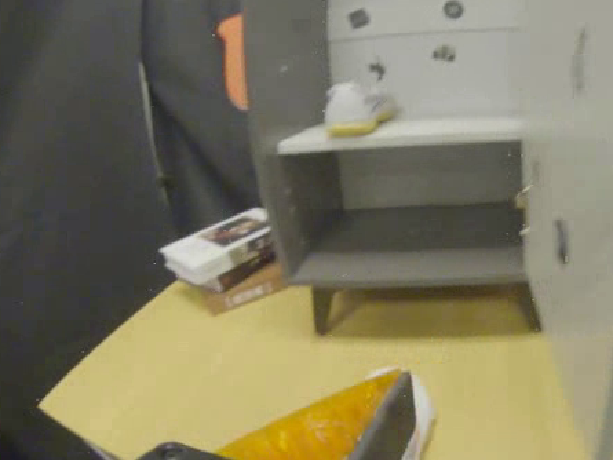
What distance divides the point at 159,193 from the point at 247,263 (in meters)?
0.567

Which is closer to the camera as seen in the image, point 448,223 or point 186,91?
point 448,223

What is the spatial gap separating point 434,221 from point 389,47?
37.3 centimetres

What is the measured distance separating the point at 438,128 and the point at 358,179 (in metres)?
0.325

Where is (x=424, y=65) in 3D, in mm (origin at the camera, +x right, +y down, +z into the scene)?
(192, -337, 726)

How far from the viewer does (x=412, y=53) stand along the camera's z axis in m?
0.726

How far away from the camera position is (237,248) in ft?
2.762

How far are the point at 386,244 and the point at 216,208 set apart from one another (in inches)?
27.51

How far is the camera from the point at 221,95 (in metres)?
1.165

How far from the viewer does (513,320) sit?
0.643m

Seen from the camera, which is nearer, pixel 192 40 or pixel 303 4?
pixel 303 4

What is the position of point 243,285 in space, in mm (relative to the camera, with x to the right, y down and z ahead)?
(-132, 121, 863)

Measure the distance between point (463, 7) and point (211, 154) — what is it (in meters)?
0.795

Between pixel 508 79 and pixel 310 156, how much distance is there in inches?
15.03

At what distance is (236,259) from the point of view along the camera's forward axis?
84.4cm

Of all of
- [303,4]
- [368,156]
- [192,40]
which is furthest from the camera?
[192,40]

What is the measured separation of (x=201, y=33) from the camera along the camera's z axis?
1135 millimetres

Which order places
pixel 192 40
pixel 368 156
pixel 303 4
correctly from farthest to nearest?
pixel 192 40 → pixel 368 156 → pixel 303 4

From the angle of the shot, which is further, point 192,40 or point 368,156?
point 192,40

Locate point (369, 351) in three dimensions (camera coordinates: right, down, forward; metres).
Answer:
(0.084, 0.210, 0.651)

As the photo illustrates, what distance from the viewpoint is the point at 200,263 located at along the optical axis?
806 mm

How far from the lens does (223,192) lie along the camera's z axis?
4.177 feet

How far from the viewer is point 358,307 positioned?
2.557 feet
